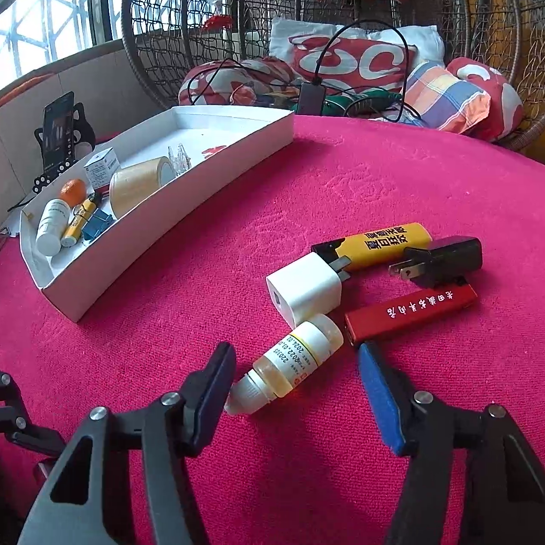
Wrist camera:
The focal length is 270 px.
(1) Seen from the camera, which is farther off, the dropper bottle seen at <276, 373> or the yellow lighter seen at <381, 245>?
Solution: The yellow lighter is further.
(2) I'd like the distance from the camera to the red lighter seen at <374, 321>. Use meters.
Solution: Estimated at 0.123 meters.
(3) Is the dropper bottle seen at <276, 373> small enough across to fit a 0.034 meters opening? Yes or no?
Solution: yes
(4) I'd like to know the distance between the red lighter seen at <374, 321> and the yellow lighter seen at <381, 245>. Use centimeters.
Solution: The distance is about 5.2 centimeters.
